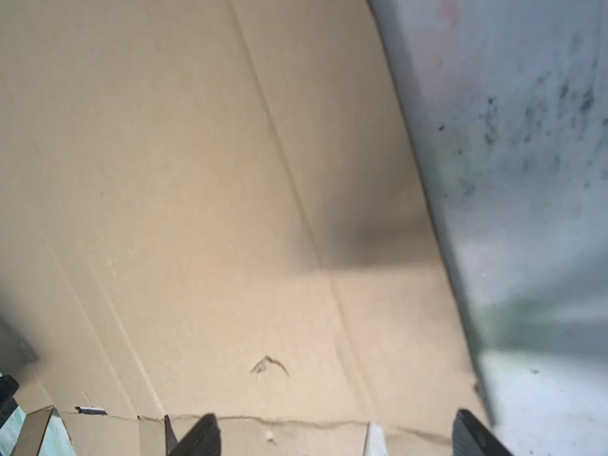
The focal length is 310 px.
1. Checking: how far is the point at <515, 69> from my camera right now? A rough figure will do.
8cm, roughly.
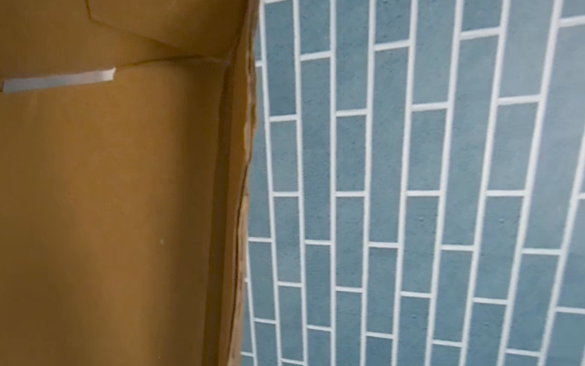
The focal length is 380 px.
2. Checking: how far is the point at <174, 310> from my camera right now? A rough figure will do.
13cm, roughly.
